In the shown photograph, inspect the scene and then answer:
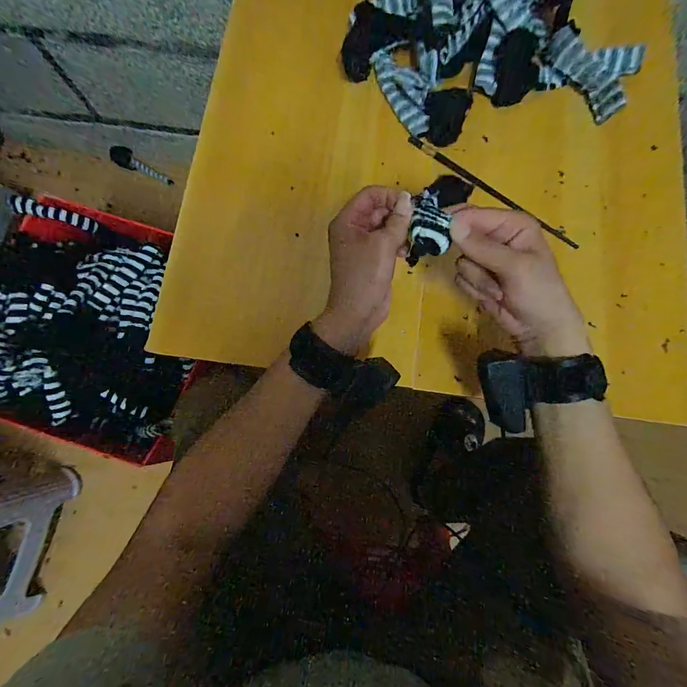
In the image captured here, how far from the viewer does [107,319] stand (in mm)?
506

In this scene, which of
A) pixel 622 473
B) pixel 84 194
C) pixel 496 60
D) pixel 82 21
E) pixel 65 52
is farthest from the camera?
pixel 84 194

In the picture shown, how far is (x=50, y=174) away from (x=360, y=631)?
51.89 inches

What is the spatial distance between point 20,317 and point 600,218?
75.6 cm

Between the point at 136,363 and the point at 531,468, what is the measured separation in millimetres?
519

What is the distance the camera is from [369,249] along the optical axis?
285 millimetres

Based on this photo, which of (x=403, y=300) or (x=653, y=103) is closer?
(x=403, y=300)

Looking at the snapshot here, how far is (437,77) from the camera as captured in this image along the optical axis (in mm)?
451

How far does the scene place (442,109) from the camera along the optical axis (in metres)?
0.450

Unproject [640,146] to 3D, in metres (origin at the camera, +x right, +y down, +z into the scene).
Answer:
(0.377, -0.250, 0.452)

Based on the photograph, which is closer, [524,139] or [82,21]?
[524,139]

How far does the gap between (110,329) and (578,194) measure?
2.098 feet

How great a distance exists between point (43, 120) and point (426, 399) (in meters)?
1.209

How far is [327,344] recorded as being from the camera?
298 millimetres

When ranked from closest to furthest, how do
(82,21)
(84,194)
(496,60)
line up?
(496,60), (82,21), (84,194)

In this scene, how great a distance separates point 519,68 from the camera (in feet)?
1.495

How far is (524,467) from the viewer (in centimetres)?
31.2

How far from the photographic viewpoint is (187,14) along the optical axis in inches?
25.46

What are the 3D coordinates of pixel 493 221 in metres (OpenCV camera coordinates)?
(0.120, -0.098, 0.285)

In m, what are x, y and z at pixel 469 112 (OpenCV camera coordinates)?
(0.160, -0.294, 0.454)

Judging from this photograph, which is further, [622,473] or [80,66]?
[80,66]

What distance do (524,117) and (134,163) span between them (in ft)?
3.613

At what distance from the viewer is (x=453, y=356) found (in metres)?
0.388
